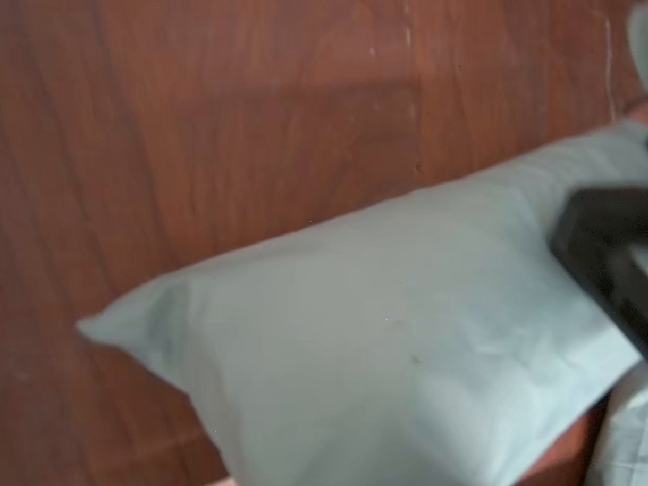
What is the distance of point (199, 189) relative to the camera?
9.2 centimetres

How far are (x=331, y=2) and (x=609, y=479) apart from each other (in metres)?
0.20

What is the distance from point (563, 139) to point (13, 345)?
173 millimetres

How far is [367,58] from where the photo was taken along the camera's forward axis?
0.10 meters

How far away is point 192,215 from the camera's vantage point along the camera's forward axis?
9.2cm

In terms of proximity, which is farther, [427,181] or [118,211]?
[427,181]

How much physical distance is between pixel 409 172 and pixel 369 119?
1.9 cm

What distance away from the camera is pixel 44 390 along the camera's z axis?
0.09 metres

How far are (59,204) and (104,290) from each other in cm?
1.9

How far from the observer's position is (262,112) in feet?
0.31

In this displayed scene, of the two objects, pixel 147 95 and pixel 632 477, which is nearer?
pixel 147 95

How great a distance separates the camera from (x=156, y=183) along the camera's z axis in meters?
0.09

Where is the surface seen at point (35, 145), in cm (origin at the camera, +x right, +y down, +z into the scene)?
(-5.7, -1.8, 8.3)

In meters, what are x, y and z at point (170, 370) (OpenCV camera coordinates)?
(-0.035, 0.028, 0.088)

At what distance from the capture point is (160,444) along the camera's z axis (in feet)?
0.30

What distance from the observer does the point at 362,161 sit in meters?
0.10

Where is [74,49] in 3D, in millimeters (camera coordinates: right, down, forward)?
(-49, -36, 84)

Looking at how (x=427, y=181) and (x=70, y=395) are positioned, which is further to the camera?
(x=427, y=181)

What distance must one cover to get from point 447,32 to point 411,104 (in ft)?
0.08

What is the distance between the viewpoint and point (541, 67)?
0.12 m
